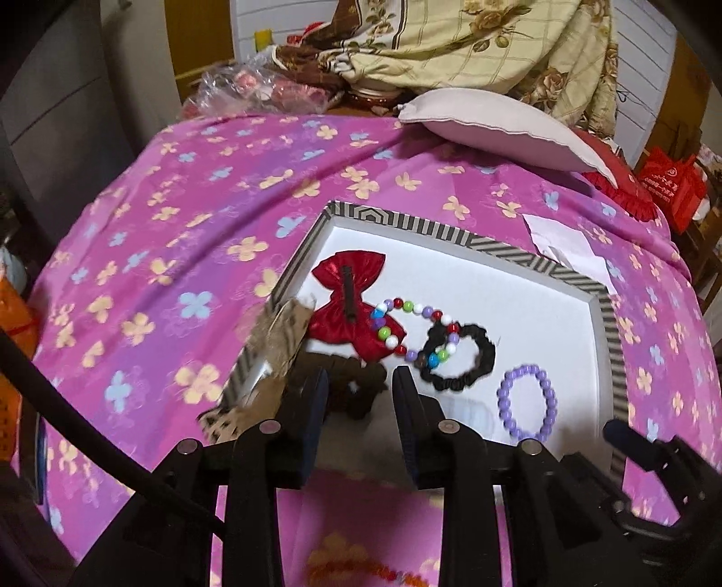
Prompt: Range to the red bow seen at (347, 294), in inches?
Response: 9.0 in

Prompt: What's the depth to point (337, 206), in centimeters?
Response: 27.3 cm

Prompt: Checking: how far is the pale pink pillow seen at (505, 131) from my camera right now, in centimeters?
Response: 31.5 cm

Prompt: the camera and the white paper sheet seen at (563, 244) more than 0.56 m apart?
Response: Nope

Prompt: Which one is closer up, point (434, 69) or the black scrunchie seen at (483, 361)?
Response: The black scrunchie seen at (483, 361)

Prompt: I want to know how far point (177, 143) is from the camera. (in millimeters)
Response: 421 mm

